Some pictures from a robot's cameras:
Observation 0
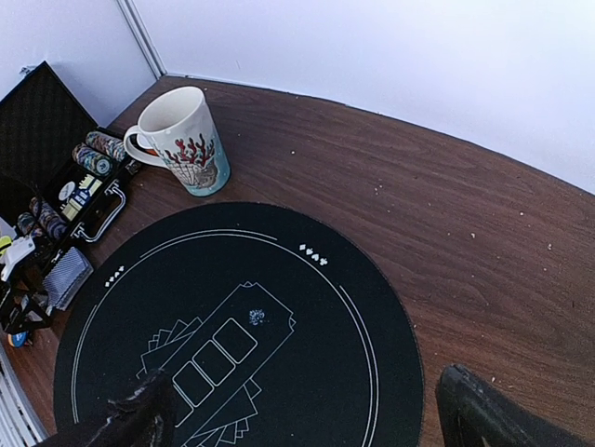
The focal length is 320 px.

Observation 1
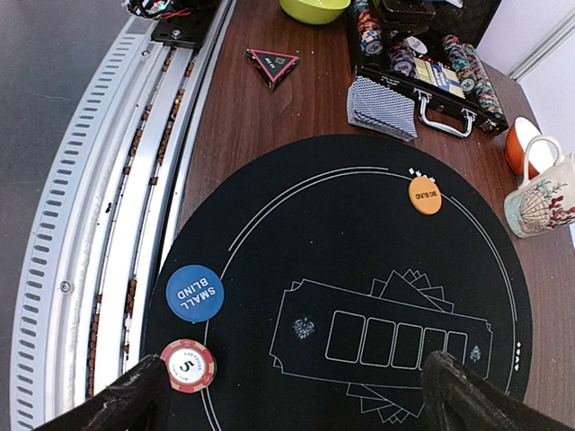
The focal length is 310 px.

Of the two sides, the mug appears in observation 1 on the right.
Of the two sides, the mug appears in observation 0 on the left.
